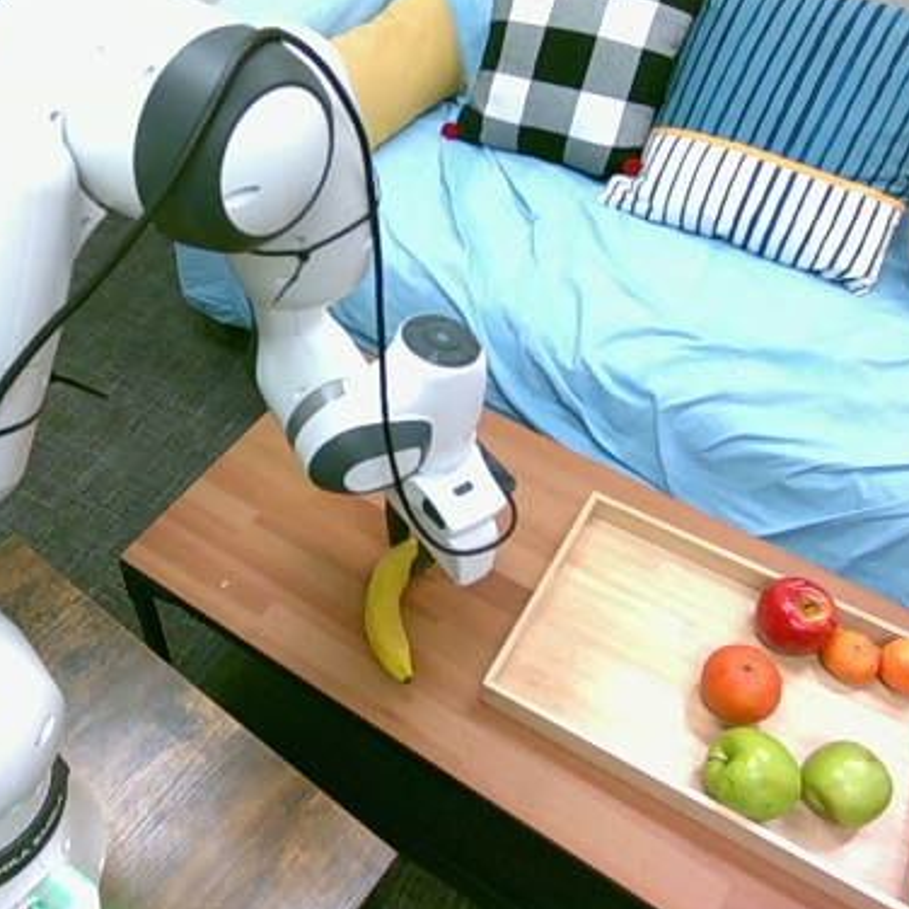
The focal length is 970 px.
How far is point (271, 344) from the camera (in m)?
0.817
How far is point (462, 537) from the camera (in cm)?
90.0
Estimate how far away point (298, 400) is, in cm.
82.9
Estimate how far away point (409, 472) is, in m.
0.821
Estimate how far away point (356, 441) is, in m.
0.790
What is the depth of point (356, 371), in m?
0.837
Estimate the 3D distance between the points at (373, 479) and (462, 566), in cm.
17.8
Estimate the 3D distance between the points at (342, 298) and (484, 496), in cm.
34.2
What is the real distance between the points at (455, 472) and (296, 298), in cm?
33.3
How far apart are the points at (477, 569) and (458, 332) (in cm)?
24.6
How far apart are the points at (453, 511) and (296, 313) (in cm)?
32.0
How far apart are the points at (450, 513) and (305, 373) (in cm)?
18.9
